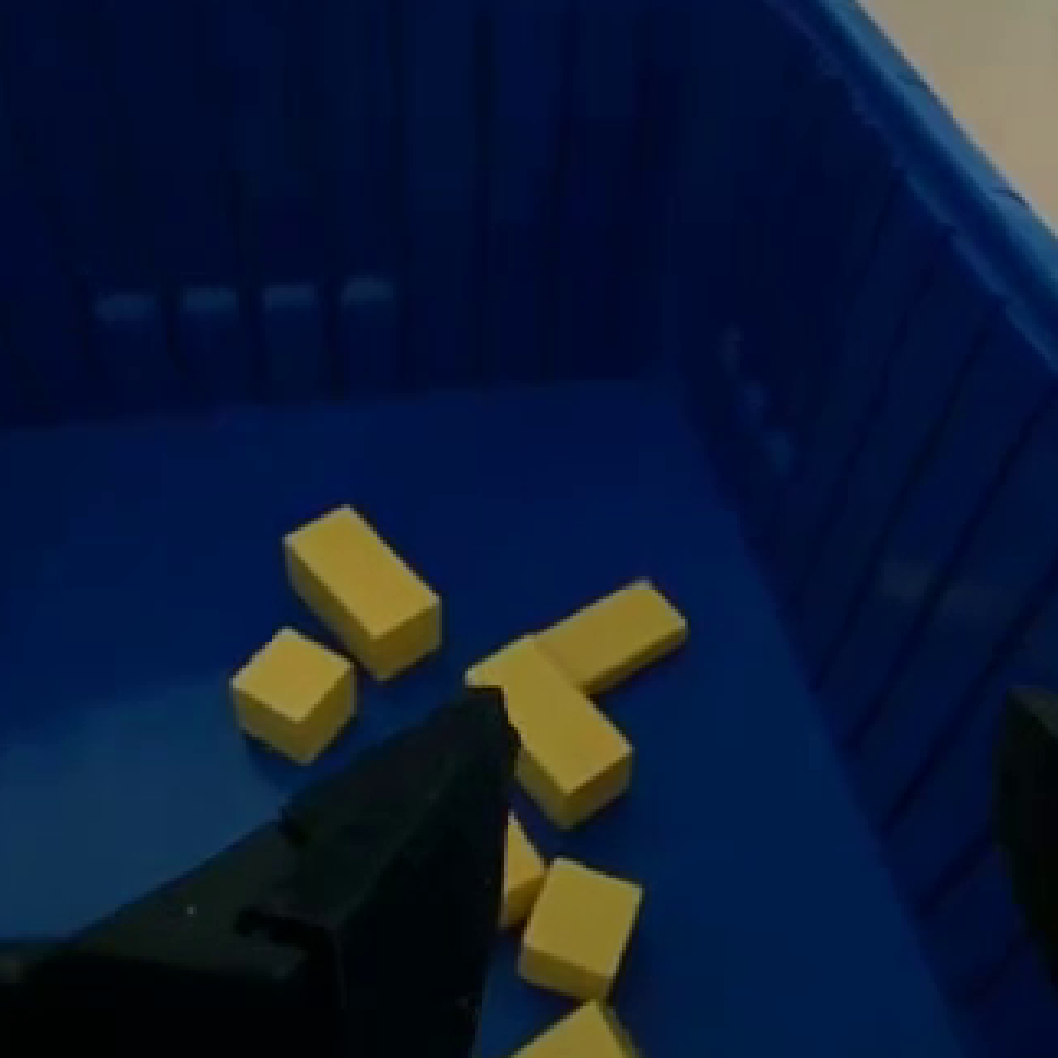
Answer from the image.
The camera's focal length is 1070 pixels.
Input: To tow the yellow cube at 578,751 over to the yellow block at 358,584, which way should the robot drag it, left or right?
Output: Left.
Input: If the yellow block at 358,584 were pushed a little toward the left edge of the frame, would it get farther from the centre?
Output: Yes.
